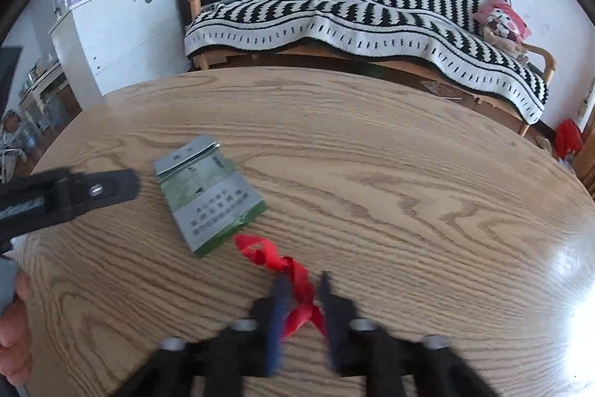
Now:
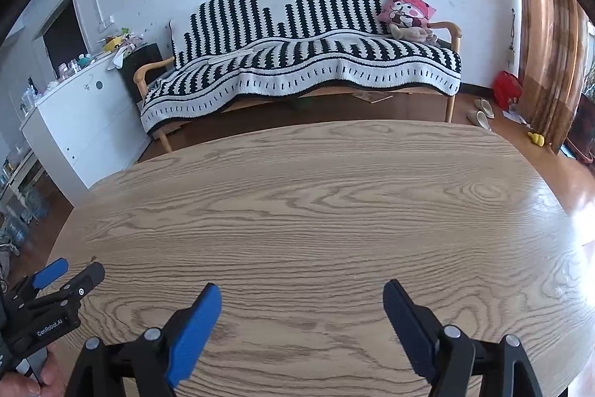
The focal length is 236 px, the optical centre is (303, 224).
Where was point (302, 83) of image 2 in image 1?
[383, 48]
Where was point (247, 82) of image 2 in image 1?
[320, 27]
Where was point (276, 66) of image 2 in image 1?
[359, 20]
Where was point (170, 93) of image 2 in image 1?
[226, 17]
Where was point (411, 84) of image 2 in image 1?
[495, 95]
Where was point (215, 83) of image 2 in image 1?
[281, 18]
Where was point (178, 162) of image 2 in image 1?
[216, 82]
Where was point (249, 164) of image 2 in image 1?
[331, 111]
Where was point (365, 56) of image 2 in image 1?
[460, 47]
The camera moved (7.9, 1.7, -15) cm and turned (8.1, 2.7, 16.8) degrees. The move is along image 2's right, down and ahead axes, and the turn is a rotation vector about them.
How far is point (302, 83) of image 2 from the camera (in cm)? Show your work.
In image 1: (383, 48)
Lens distortion: too large to triangulate
Estimated depth: about 87.9 cm
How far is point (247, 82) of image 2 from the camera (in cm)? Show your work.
In image 1: (320, 27)
Lens distortion: too large to triangulate
Estimated depth: about 85.8 cm
